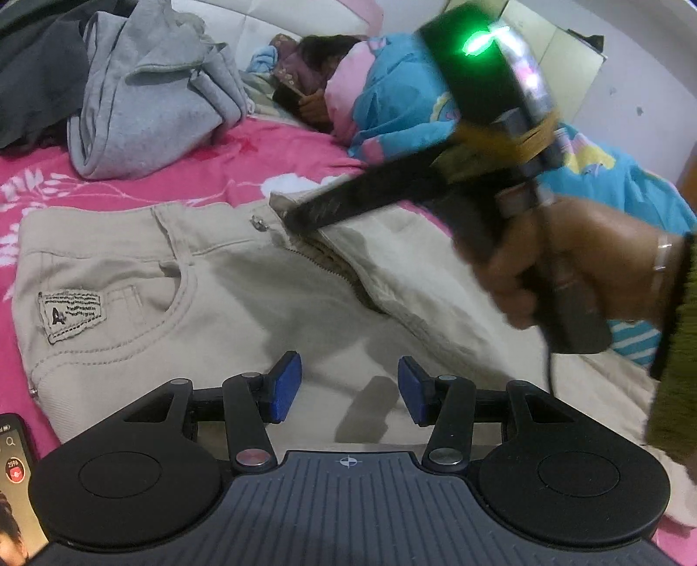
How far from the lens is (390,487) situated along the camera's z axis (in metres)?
0.05

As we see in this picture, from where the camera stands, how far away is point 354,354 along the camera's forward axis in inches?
7.69

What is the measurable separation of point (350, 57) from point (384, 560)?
858 millimetres

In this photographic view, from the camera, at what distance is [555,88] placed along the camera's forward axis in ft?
5.03

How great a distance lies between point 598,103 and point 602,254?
2830mm

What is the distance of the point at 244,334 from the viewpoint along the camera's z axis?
6.57 inches

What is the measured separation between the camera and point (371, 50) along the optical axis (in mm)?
642

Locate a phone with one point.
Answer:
[13,488]

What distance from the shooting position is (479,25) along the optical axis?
0.300 ft

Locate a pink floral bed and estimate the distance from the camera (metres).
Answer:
(262,157), 0.421 metres

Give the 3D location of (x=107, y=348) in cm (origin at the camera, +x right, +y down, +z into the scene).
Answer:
(-11.3, 3.0, 12.1)

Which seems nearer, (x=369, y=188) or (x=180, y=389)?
(x=180, y=389)

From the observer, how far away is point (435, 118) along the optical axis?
1.746ft

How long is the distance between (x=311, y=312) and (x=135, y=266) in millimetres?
113

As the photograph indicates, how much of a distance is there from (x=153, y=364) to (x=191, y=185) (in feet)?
0.70

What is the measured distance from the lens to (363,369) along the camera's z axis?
188 mm

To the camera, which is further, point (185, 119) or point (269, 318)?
point (185, 119)

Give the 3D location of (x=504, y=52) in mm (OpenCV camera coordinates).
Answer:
(62, -90, 92)

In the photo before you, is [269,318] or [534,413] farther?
[269,318]
